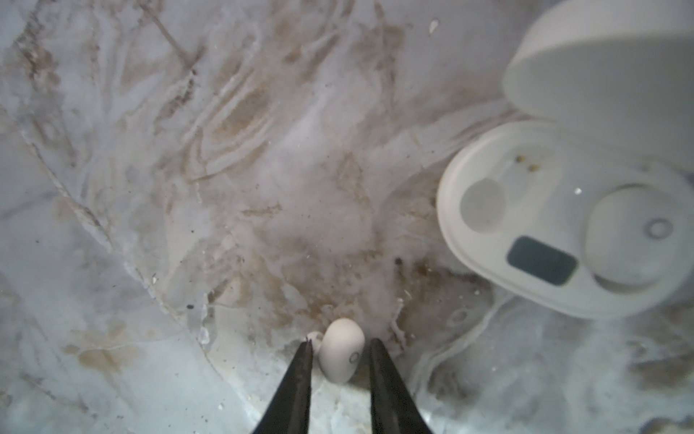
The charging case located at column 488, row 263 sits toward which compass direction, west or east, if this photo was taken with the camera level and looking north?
east

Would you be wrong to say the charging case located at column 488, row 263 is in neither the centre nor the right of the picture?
yes

